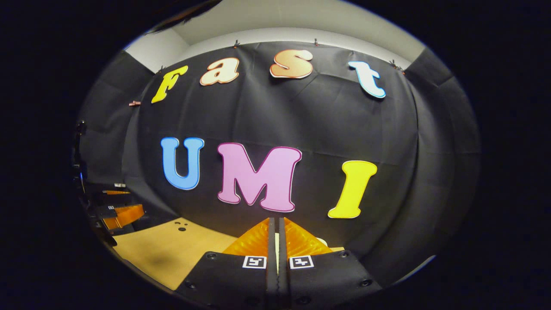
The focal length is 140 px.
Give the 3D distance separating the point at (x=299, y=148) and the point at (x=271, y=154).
About 103mm
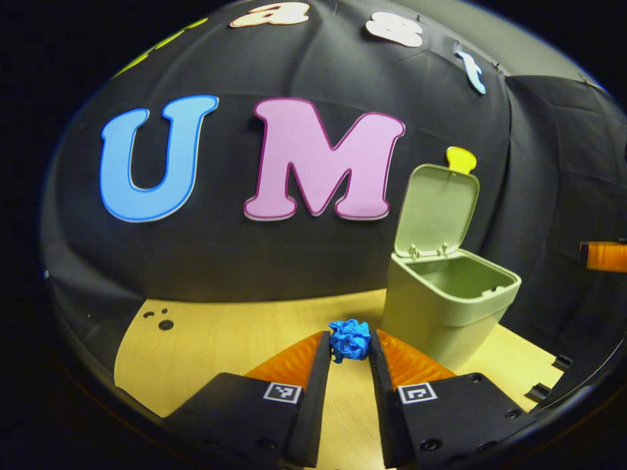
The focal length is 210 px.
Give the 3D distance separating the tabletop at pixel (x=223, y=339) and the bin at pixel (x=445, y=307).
About 481mm
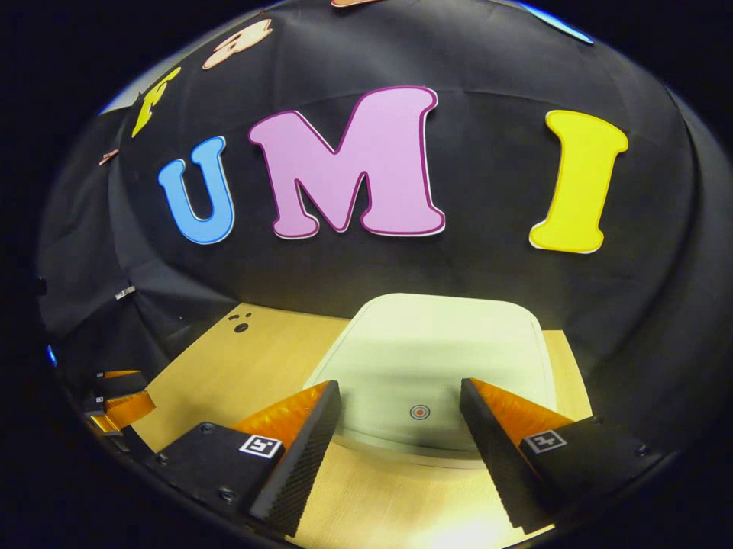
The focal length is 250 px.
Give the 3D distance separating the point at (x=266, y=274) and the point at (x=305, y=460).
About 609mm
